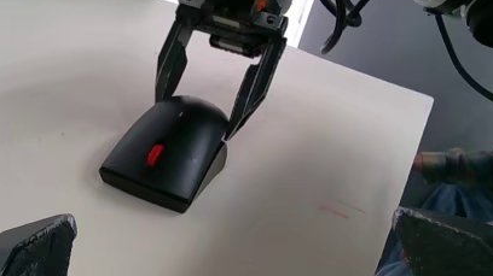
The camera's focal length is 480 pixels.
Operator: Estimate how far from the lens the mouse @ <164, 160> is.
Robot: 27.0 cm
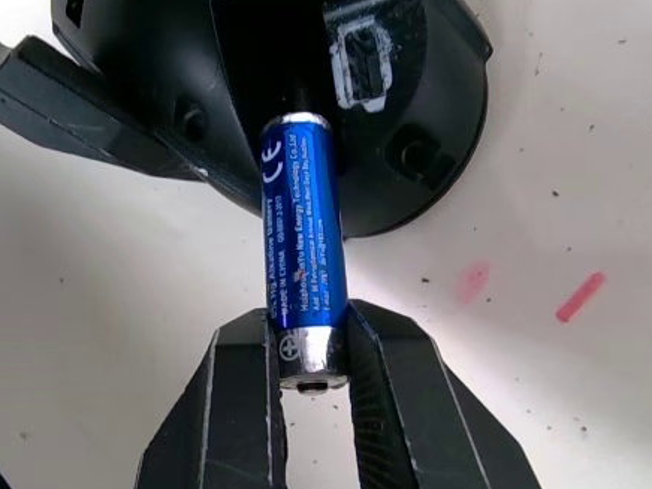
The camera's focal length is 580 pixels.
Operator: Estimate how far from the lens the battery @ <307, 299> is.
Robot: 9.7 cm
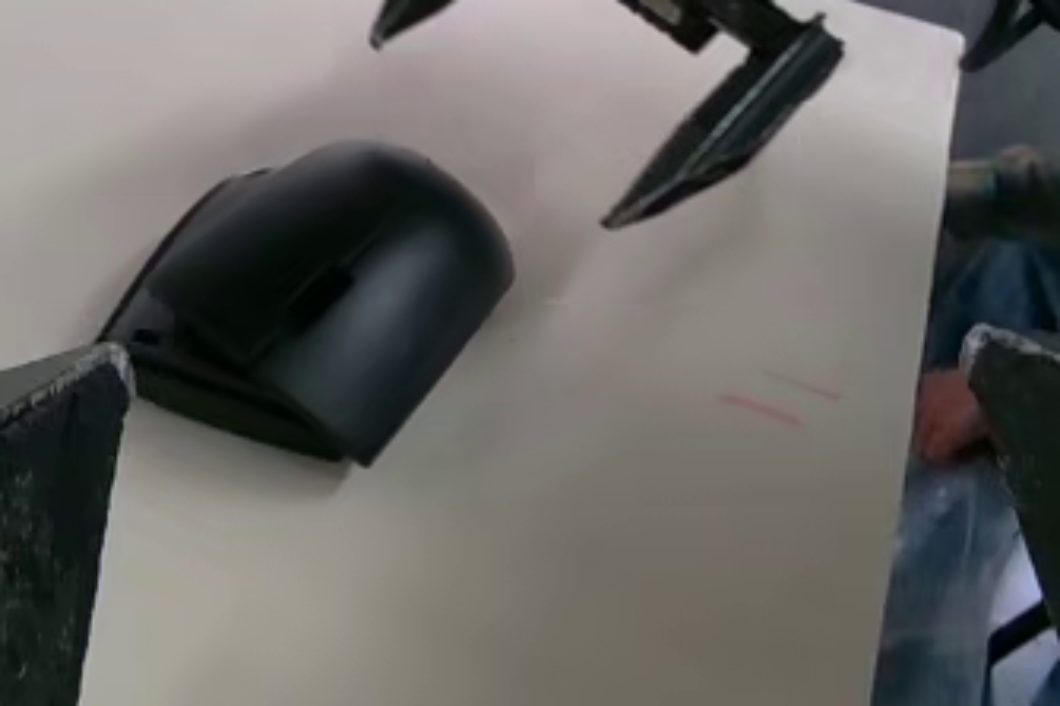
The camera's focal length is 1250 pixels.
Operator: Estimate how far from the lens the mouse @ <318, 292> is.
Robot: 25.0 cm
